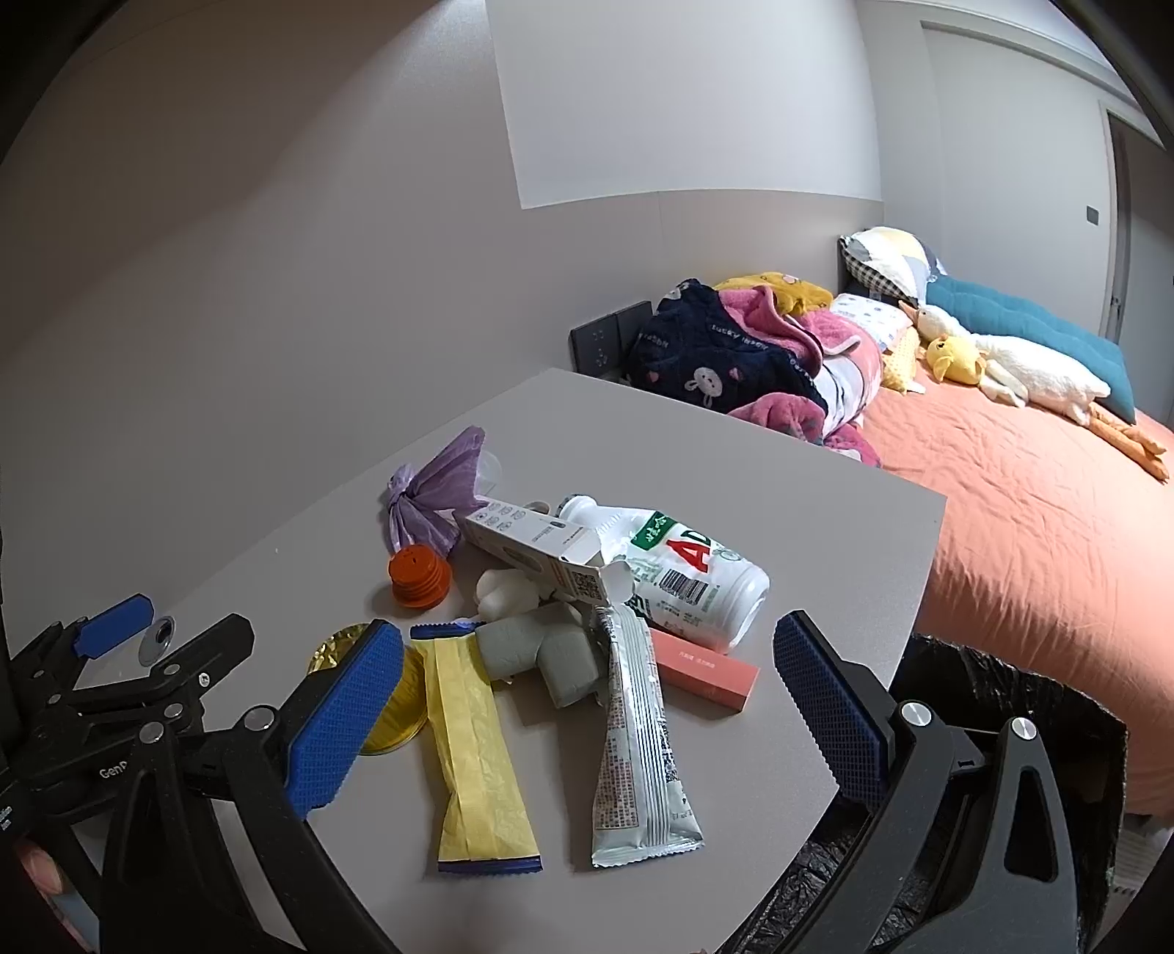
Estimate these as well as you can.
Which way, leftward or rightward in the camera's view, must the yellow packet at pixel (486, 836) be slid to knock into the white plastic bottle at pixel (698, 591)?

Rightward

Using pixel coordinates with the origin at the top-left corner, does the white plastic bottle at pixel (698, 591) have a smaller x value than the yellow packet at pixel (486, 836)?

No

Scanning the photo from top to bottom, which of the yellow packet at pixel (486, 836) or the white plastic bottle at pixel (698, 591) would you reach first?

The white plastic bottle

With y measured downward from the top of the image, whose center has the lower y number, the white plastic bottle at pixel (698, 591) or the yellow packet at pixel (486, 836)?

The white plastic bottle

